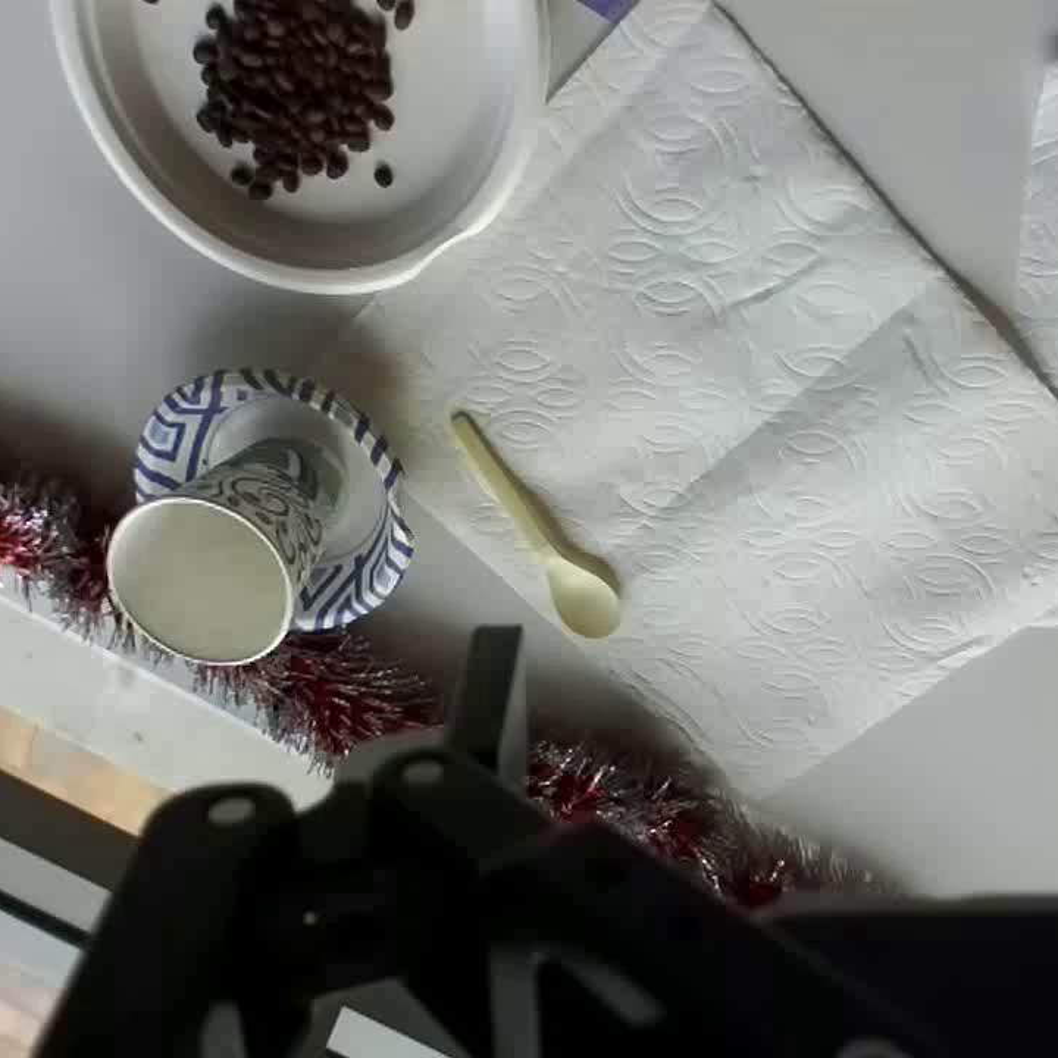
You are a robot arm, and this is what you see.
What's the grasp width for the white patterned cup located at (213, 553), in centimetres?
Around 7.8 cm across.

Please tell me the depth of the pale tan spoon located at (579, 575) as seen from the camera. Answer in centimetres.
It's 58.9 cm away.

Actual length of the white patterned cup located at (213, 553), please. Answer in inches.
It's 4.4 in long.

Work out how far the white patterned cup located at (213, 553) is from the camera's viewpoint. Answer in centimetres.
Somewhere near 48.9 cm.

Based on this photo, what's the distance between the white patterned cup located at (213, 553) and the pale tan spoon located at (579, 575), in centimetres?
~19.1 cm

